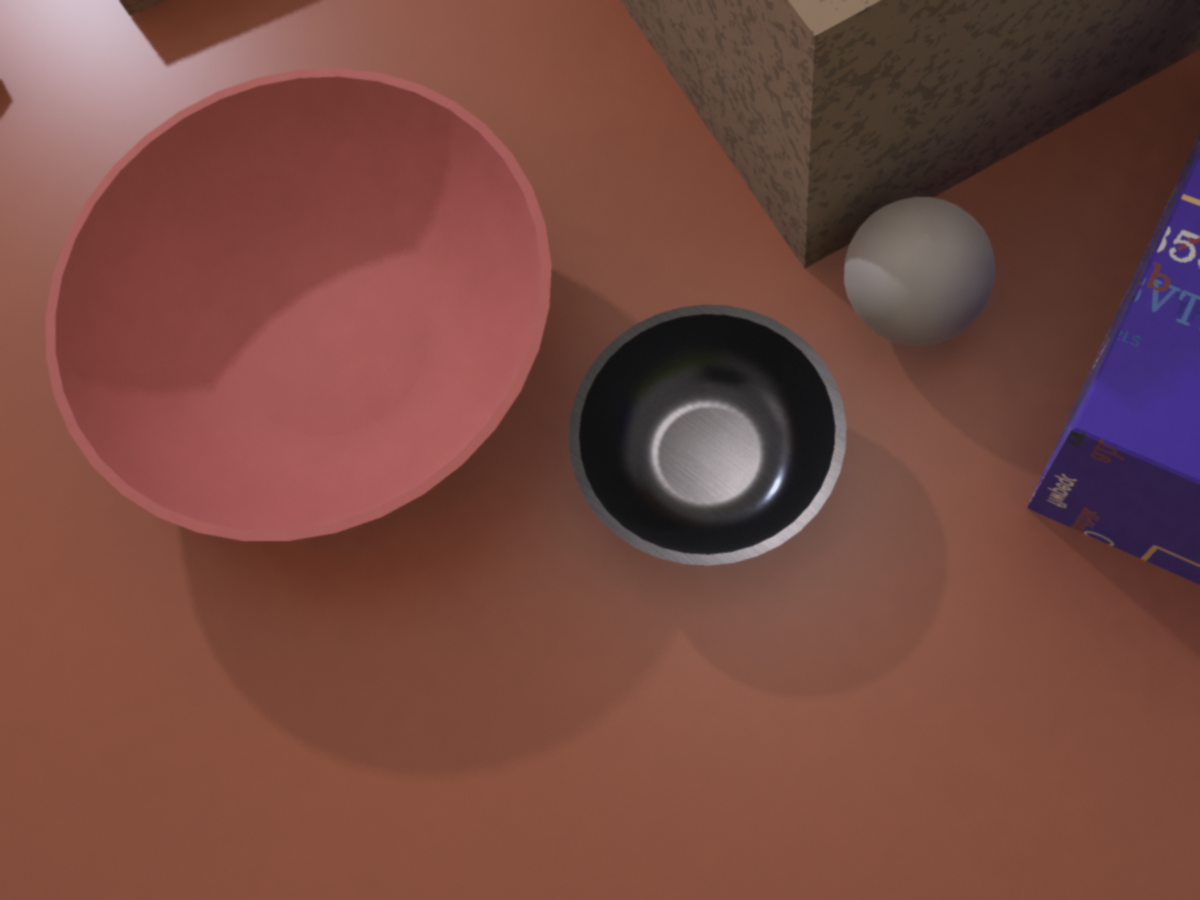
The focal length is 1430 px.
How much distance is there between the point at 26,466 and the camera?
450mm

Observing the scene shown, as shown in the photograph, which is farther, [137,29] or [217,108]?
[137,29]

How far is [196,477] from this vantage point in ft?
1.380

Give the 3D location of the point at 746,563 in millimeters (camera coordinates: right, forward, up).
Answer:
(42, 413, -33)

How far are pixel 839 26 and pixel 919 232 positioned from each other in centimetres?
8.1

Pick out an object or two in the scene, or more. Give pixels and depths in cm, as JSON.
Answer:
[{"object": "ball", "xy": [919, 271], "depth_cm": 39.3}]

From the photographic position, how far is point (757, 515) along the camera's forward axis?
0.411m

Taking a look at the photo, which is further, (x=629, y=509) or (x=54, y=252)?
(x=54, y=252)

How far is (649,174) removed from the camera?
0.459 m

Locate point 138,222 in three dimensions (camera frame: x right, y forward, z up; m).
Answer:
(-0.142, 0.441, 0.070)

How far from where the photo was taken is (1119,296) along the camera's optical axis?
0.427m

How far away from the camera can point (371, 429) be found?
436 mm

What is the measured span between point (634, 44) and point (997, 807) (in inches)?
10.49

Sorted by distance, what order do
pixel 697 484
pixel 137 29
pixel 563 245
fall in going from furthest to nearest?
pixel 137 29
pixel 563 245
pixel 697 484

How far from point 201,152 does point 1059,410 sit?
27.2 cm

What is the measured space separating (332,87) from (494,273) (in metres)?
0.076

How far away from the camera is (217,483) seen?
0.422 metres

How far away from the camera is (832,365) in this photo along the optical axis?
0.430 metres
